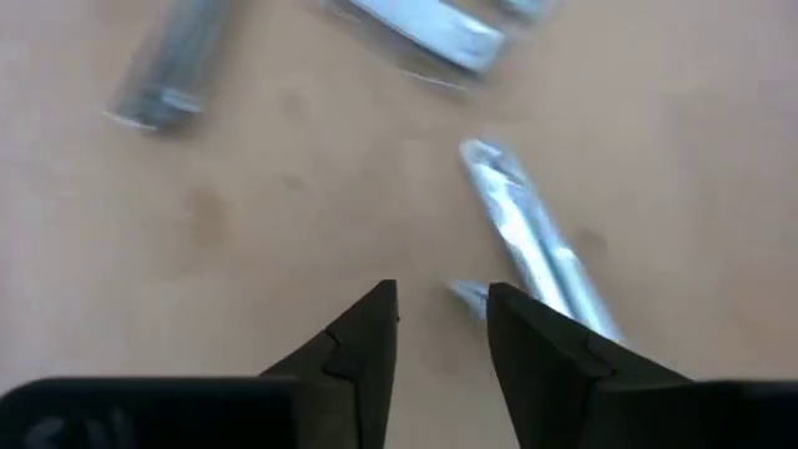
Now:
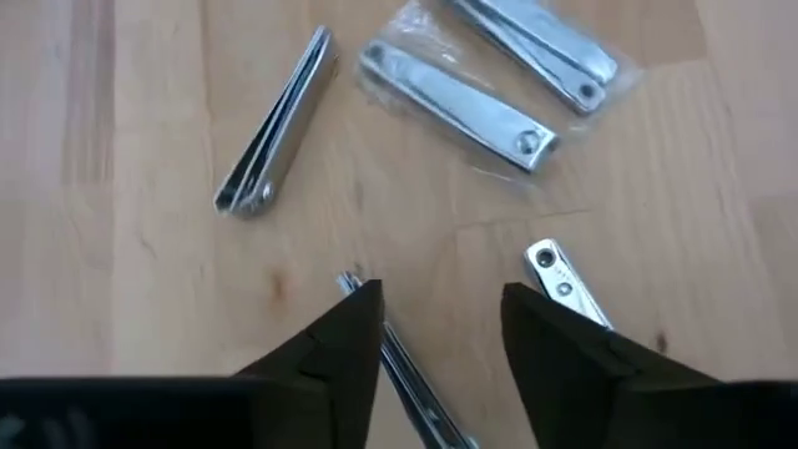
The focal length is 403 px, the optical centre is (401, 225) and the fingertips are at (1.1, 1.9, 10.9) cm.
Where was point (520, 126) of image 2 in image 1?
[465, 27]
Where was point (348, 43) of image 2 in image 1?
out of view
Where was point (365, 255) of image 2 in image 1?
[301, 169]
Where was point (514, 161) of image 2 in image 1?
[457, 63]
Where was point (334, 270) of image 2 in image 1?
[268, 187]
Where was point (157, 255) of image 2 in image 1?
[52, 181]
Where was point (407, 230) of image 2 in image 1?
[344, 141]
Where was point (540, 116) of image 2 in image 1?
[483, 19]
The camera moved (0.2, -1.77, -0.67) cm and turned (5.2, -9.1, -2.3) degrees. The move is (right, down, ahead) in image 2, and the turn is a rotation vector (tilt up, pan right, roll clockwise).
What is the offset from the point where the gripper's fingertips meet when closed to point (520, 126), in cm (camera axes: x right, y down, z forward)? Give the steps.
Match in image 1: (465, 27)
Lens distortion: small
With the camera's turn undone = (465, 27) rotated by (-5.2, 9.1, 2.3) degrees = (536, 68)
Disparity in y = 68 - 126 = -58 px
Pixels from centre = 68 - 225 = -157 px
Depth = (focal length * move down - pixels from centre * move ahead) / disparity = (403 * (-1.77) - (-157) * (-0.67)) / (-58) = (-713.31 - 105.19) / (-58) = -818.5 / (-58) = 14.1 cm
Right of the camera = (x - centre x) * depth / focal length = (520 - 401) * 14.1 / 403 = 4.2 cm
Down from the camera = (y - centre y) * depth / focal length = (126 - 225) * 14.1 / 403 = -3.5 cm
Offset = (right, down, depth) - fingertips = (4.2, -3.5, 14.1) - (1.1, 1.9, 10.9) = (3.1, -5.4, 3.2) cm
Between the fingers? no
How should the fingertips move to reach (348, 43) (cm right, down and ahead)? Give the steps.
Match in image 1: out of view, so can't triangulate
Depth ≈ 16.0 cm
Right of the camera = (x - centre x) * depth / focal length = (348 - 401) * 16.0 / 403 = -2.1 cm
Down from the camera = (y - centre y) * depth / focal length = (43 - 225) * 16.0 / 403 = -7.2 cm
Offset = (right, down, depth) - fingertips = (-2.1, -7.2, 16.0) - (1.1, 1.9, 10.9) = (-3.2, -9.1, 5.1) cm
Between the fingers? no
